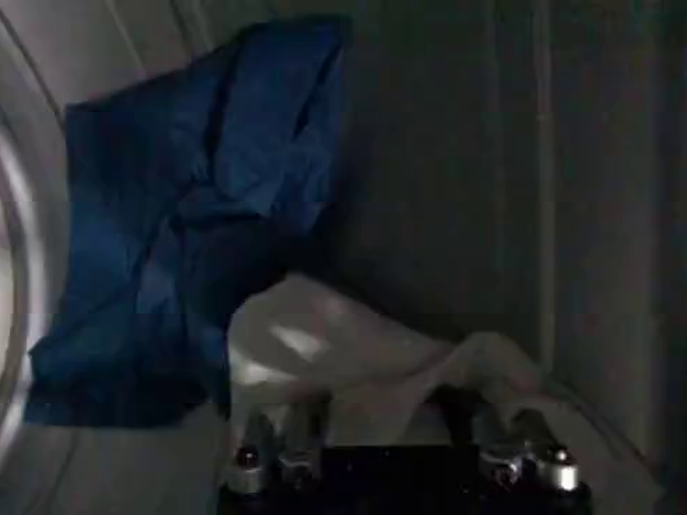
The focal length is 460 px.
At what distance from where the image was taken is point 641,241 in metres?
0.208

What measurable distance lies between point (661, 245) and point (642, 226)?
0.012 meters

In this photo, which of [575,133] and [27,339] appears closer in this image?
[575,133]

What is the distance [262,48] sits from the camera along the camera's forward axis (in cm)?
24.8

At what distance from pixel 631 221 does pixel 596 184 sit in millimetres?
23

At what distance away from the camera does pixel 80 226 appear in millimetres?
306

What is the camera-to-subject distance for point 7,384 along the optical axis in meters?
0.326

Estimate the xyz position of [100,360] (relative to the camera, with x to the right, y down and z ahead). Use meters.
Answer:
(-0.166, 0.070, 0.318)

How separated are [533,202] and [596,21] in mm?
83

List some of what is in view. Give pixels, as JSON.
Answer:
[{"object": "clothes", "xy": [343, 357]}, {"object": "blue cloth", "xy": [190, 210]}]

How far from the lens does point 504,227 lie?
240 mm

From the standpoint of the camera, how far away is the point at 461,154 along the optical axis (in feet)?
0.797

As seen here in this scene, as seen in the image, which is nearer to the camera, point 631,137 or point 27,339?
point 631,137

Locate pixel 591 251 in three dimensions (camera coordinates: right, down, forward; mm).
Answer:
(121, -3, 221)

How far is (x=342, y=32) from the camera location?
25.1 centimetres

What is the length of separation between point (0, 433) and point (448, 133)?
357mm

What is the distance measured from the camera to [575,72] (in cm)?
20.7

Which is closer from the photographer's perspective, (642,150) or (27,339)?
(642,150)
